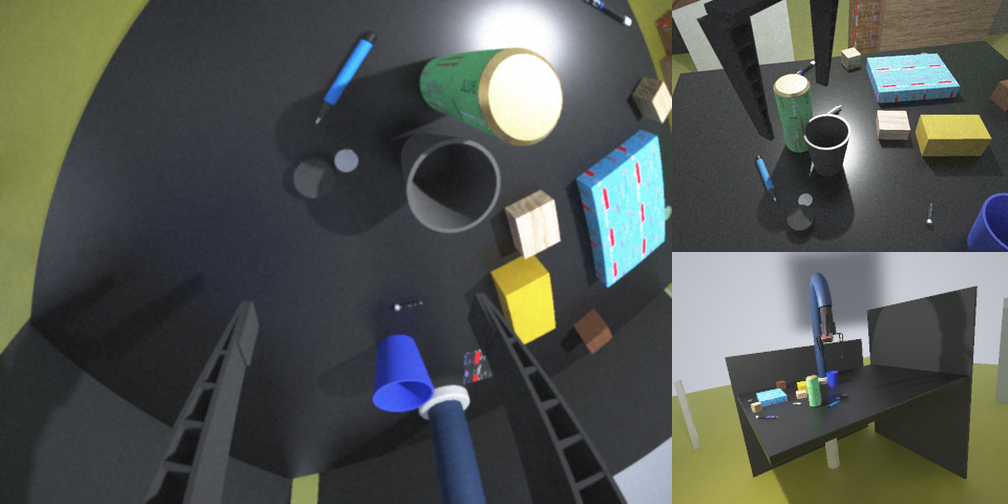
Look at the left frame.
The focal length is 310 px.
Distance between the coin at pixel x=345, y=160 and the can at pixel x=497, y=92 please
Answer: Approx. 167 mm
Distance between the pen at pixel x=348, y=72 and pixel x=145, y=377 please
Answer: Approx. 596 mm
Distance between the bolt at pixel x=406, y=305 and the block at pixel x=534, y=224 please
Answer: Approx. 172 mm
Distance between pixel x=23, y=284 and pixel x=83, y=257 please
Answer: Approx. 1949 mm
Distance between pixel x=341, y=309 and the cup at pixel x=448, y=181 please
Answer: Approx. 196 mm
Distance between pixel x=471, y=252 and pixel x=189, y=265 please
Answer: Approx. 325 mm
